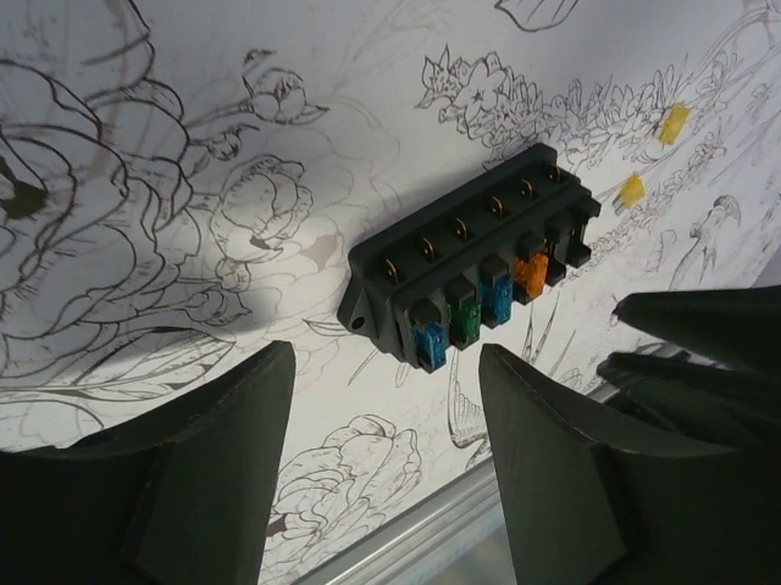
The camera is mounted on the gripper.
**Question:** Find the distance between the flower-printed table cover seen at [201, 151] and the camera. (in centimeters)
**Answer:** 11.4cm

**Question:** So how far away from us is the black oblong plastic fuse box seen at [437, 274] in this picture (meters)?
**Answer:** 0.157m

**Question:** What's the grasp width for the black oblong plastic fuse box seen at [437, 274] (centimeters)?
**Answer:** 5.0cm

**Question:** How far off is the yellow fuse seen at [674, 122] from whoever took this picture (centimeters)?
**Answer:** 24.0cm

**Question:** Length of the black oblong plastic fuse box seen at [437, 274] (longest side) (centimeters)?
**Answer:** 10.1cm

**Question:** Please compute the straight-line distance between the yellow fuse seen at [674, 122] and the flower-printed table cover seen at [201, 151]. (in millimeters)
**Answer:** 233mm

